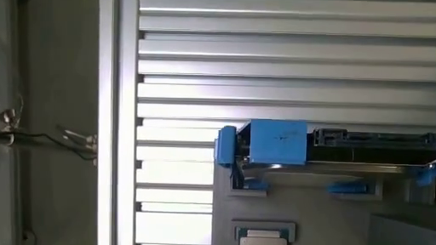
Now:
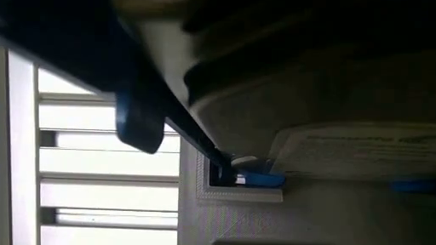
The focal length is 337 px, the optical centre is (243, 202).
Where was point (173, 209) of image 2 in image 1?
[209, 202]
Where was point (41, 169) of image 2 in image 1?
[137, 181]
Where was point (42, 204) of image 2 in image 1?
[136, 200]
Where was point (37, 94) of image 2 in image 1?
[135, 140]
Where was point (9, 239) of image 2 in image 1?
[117, 220]
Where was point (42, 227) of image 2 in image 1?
[136, 213]
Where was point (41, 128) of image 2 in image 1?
[137, 158]
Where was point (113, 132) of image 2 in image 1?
[176, 160]
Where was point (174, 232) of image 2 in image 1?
[210, 215]
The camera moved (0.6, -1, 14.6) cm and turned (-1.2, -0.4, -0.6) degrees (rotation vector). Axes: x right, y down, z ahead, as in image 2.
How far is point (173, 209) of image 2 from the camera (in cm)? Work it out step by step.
In image 1: (209, 202)
Lens distortion: small
With the camera's turn undone = (209, 202) rotated by (1.2, 0.4, 0.6) degrees = (211, 195)
Disparity in x = 211 - 173 = 38 px
Pixels from centre = 211 - 243 = -32 px
Depth = (focal length · move right - pixels from centre · move ahead) / disparity = (337 · 0.6 - (-32) · 14.6) / 38 = (202.2 - (-467.2)) / 38 = 669.4 / 38 = 17.6 cm
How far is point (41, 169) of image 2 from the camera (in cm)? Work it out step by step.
In image 1: (137, 181)
Lens distortion: small
With the camera's turn undone = (137, 181) rotated by (1.2, 0.4, 0.6) degrees = (140, 173)
Disparity in x = 140 - 41 = 99 px
Pixels from centre = 140 - 243 = -103 px
Depth = (focal length · move right - pixels from centre · move ahead) / disparity = (337 · 0.6 - (-103) · 14.6) / 99 = (202.2 - (-1503.8)) / 99 = 1706 / 99 = 17.2 cm
